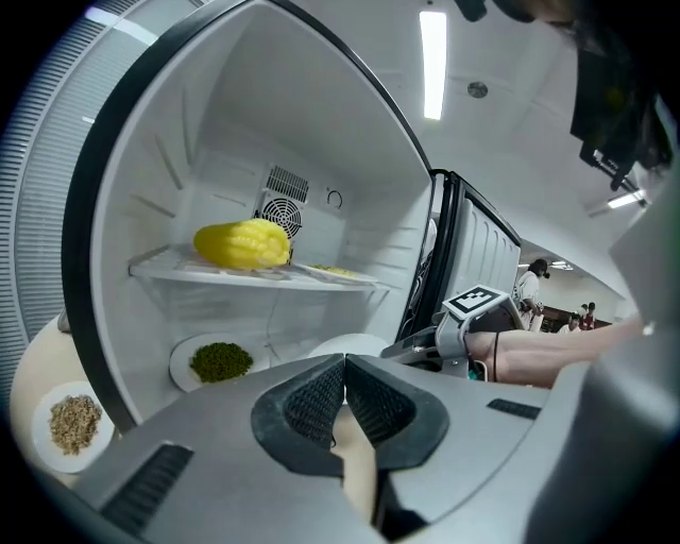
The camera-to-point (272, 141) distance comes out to 23 cm.
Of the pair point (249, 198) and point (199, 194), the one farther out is point (249, 198).
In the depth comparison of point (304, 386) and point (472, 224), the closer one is point (304, 386).
